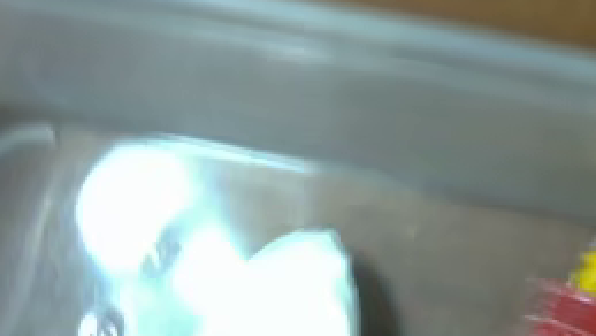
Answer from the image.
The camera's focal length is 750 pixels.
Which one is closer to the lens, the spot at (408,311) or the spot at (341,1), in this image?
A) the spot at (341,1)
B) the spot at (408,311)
B
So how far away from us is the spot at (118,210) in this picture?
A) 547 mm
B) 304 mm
B
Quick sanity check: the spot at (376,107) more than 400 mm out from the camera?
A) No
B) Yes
A
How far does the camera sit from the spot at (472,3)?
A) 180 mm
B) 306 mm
B
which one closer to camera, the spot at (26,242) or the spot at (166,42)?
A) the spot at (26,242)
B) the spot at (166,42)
B
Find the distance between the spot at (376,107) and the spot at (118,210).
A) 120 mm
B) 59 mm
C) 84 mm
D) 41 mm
A
